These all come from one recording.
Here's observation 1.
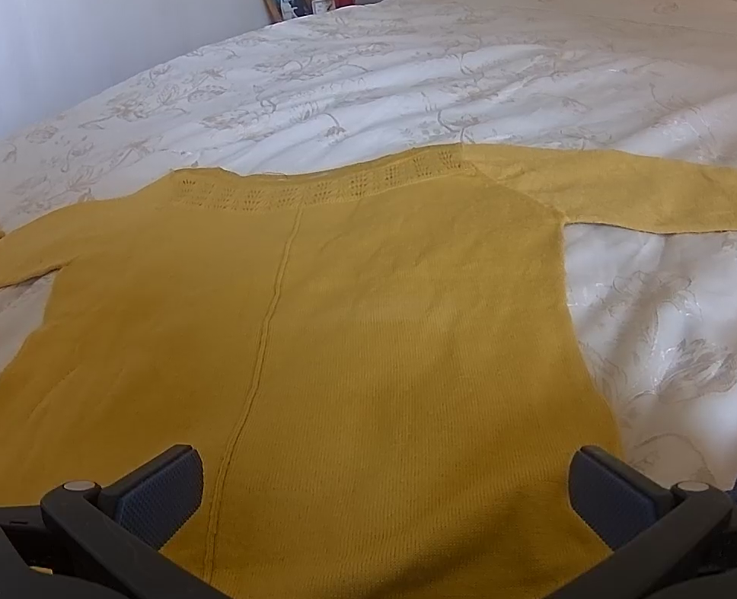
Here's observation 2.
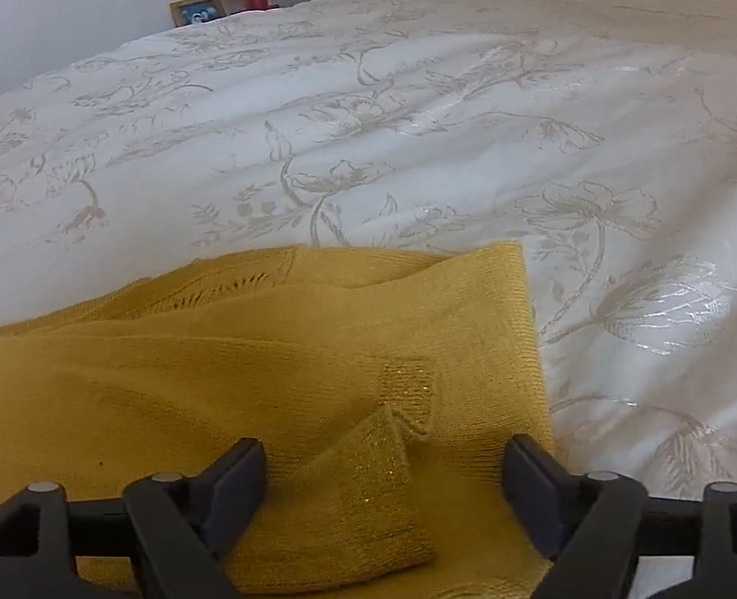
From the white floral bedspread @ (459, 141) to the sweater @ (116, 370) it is 22.3 cm.
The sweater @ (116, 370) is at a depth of 16.8 cm.
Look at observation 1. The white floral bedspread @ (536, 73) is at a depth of 68.5 cm.
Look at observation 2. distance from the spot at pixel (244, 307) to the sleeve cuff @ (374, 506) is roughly 8.7 cm
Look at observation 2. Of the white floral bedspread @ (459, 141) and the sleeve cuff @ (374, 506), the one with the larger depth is the white floral bedspread.
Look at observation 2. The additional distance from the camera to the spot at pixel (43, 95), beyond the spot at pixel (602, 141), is 30.8 cm.
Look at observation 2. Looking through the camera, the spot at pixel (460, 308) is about 17.9 cm away.
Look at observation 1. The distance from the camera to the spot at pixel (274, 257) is 41.9 cm.
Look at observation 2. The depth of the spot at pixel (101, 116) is 47.8 cm.
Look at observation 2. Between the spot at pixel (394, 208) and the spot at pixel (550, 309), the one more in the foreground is the spot at pixel (550, 309).
